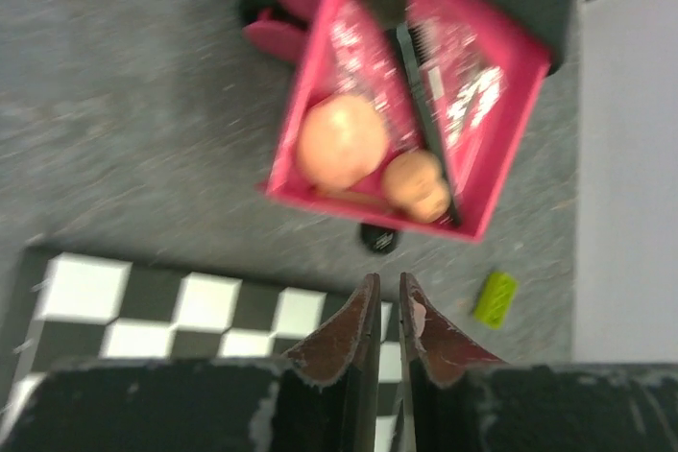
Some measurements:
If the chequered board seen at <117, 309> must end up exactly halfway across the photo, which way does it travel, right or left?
right
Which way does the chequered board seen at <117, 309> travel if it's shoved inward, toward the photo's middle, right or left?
right
